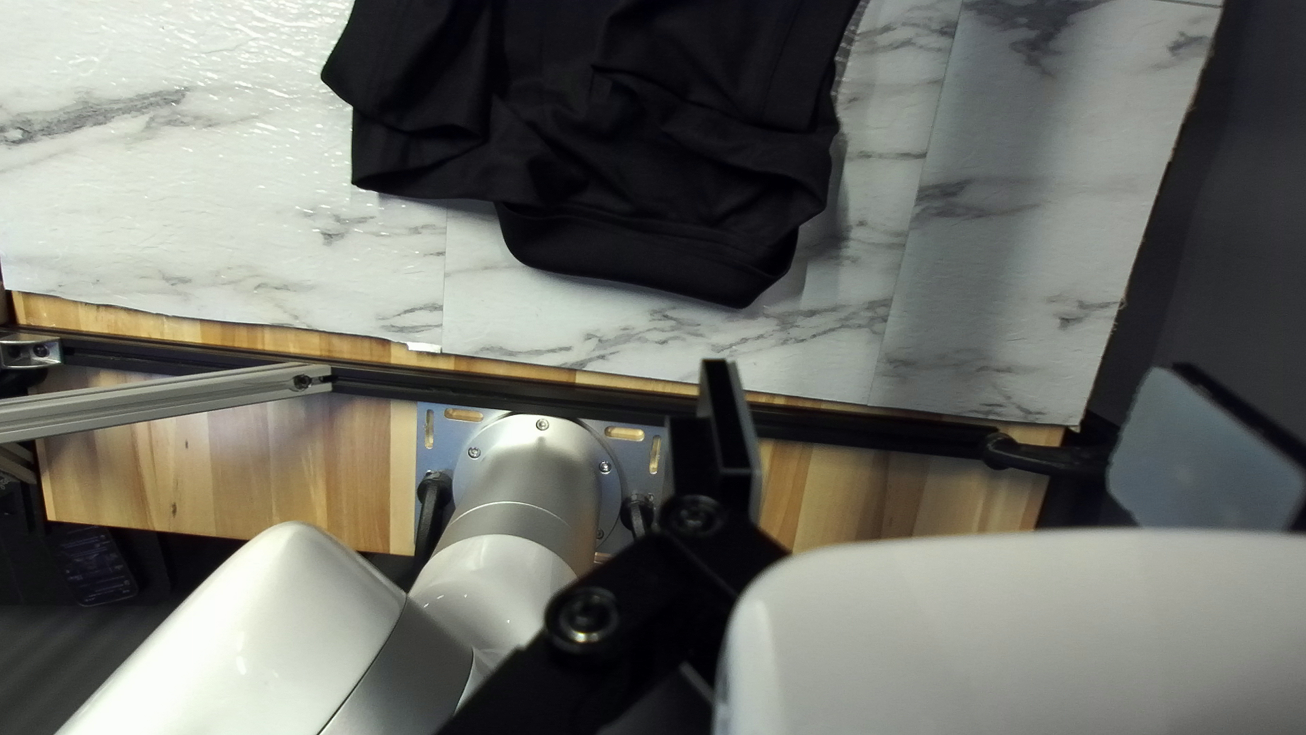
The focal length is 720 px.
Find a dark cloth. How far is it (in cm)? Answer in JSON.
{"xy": [619, 116], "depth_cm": 44.0}
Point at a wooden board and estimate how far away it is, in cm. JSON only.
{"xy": [306, 458], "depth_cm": 54.4}
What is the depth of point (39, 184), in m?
0.48
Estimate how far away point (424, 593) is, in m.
0.33
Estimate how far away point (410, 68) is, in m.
0.42
